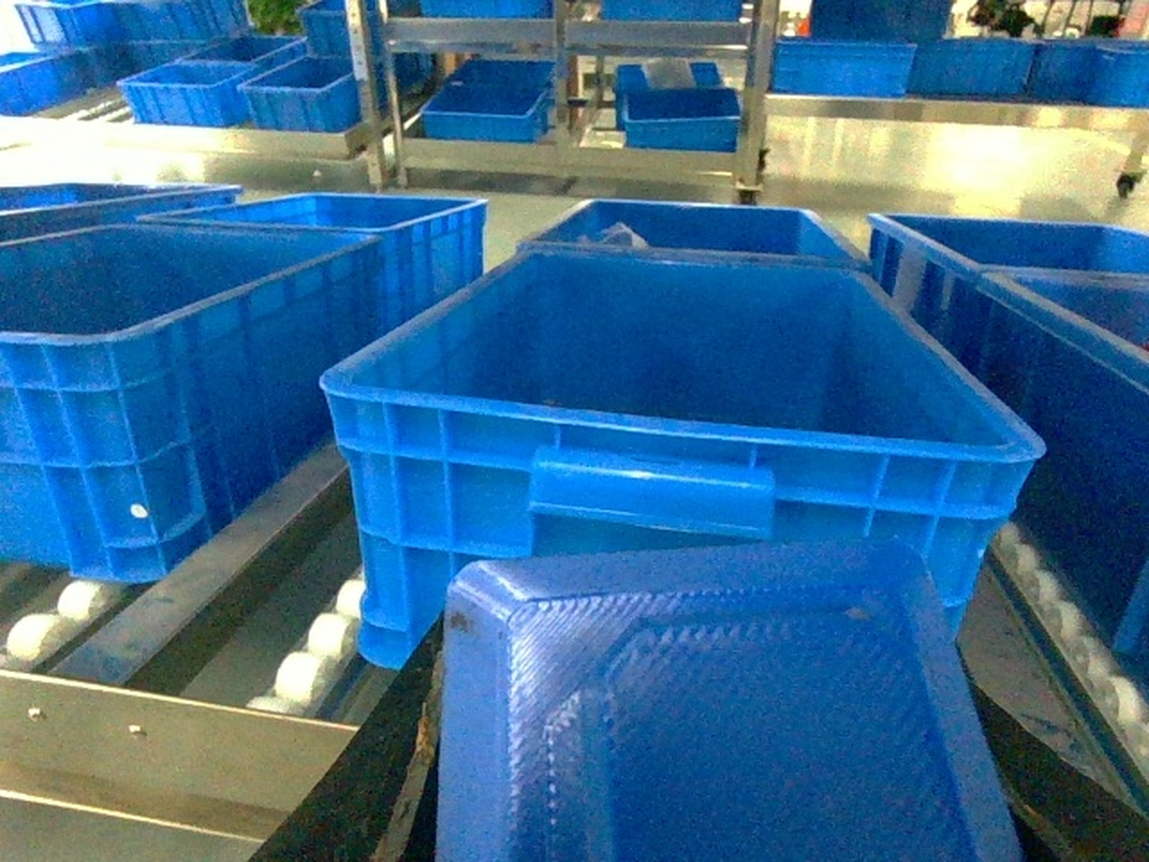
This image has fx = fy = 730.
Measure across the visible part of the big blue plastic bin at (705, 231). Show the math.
Actual size ≈ 33.7 cm
Opposite edges: (555, 222), (845, 240)
Apparent size = √((845 − 555)² + (240 − 222)²) = 291 px
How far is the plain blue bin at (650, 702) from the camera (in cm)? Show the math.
Actual size ≈ 4.7 cm
Opposite edges: (444, 702), (972, 702)
Apparent size = 972 − 444 = 528 px
Distance = focal length × actual size / apparent size = 730 × 4.7 / 528 = 6.5 cm
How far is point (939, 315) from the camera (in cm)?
76.3
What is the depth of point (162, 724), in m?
0.34
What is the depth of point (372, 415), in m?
0.33
